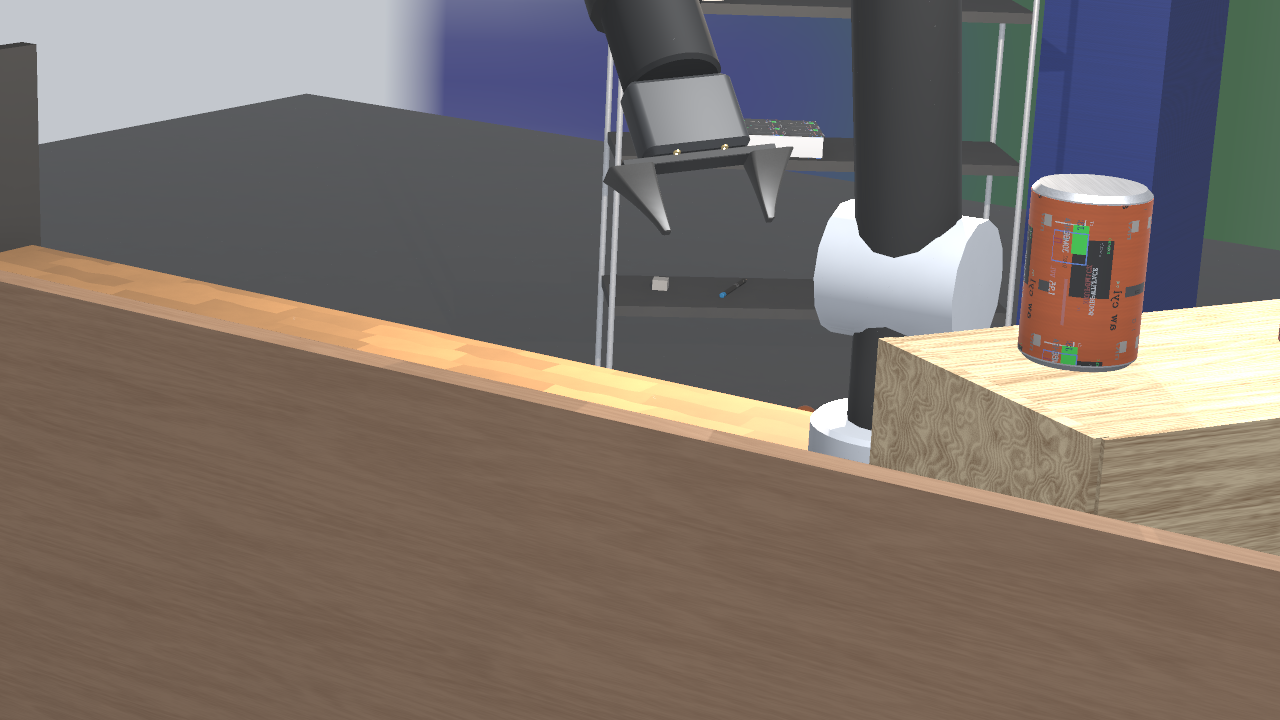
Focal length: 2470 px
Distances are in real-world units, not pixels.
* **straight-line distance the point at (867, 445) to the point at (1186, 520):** 1.7 ft.
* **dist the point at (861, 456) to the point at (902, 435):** 1.2 ft.
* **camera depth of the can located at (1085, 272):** 4.9 ft.
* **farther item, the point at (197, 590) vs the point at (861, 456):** The point at (861, 456).
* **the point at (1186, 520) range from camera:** 4.7 ft.
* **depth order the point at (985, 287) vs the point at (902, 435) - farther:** The point at (985, 287).
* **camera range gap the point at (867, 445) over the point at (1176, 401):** 1.5 ft.
